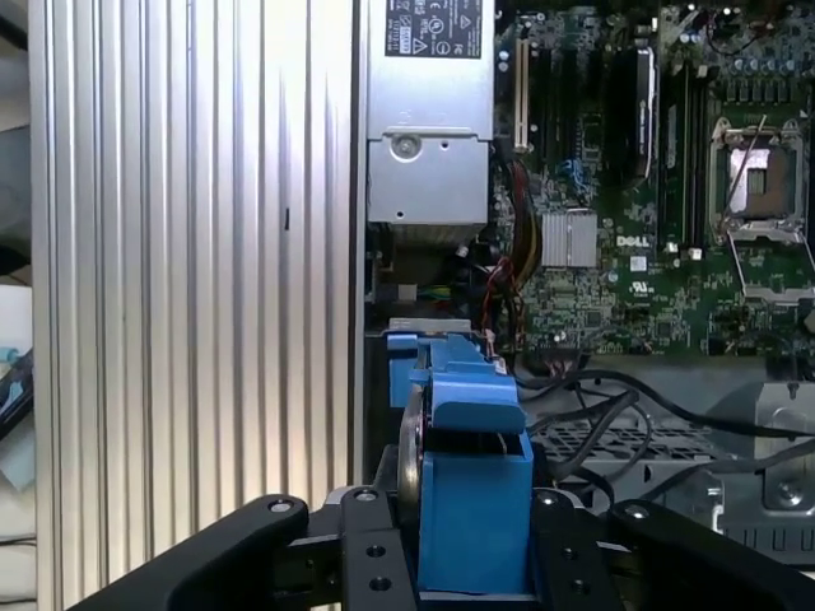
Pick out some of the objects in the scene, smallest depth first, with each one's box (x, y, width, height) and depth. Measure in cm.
1. black cable: [550, 391, 89, 90]; 23.7 cm
2. silver power supply unit: [367, 0, 127, 244]; 26.0 cm
3. black cable: [641, 439, 174, 63]; 31.4 cm
4. black cable: [573, 466, 42, 41]; 32.2 cm
5. black cable: [514, 373, 44, 29]; 40.2 cm
6. green computer motherboard: [518, 5, 297, 350]; 40.6 cm

